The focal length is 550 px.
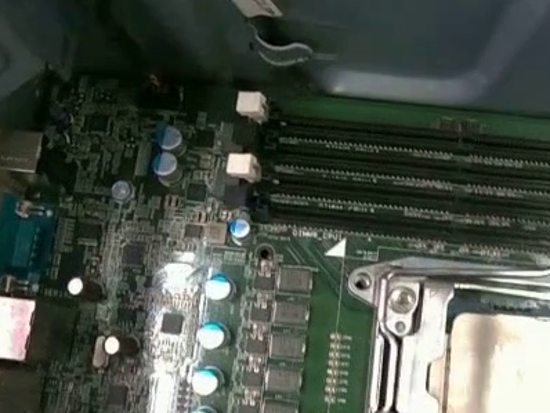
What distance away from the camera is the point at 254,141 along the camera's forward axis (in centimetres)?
17.2

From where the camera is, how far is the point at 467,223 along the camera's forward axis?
177 mm

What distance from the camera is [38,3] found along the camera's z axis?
0.14 m

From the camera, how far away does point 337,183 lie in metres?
0.18

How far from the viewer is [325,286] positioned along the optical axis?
0.18 meters

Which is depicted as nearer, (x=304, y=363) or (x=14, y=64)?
(x=14, y=64)

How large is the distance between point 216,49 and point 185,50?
0.01m

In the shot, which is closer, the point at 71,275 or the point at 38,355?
the point at 38,355

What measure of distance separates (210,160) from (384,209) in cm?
6.1

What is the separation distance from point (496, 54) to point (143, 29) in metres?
0.10

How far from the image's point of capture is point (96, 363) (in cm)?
17.0

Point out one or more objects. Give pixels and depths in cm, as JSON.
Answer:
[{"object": "metal-framed socket", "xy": [394, 392], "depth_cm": 16.1}, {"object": "cpu", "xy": [510, 387], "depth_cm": 15.7}]

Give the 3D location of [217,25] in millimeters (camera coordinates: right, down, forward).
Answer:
(-16, -52, 165)

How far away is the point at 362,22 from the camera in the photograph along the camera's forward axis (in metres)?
0.16

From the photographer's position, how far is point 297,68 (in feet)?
0.61

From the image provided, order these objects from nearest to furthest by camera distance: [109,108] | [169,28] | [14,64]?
1. [14,64]
2. [169,28]
3. [109,108]

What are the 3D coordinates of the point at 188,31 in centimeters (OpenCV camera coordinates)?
(-2.5, -5.2, 16.9)

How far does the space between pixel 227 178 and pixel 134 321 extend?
5.5 centimetres
